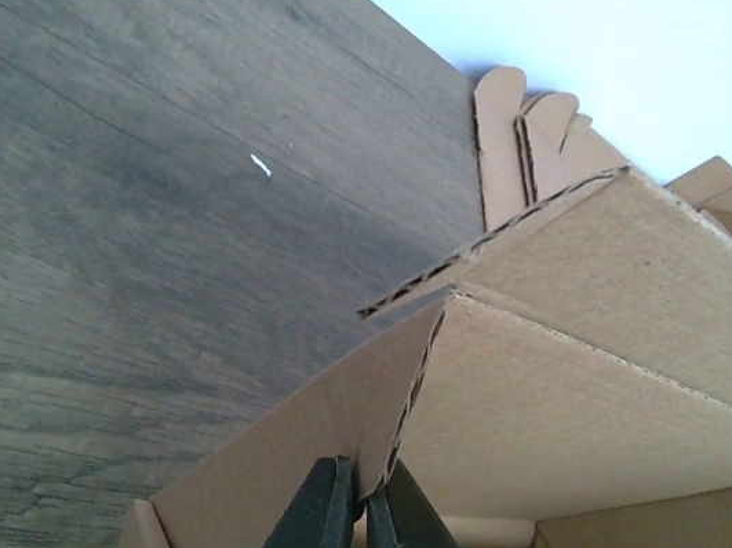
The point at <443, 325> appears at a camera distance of 94 millimeters.
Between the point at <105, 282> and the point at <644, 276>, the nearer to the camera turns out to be the point at <644, 276>.
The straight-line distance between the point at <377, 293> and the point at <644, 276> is 210 millimeters.
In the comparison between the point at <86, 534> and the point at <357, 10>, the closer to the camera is the point at <86, 534>.
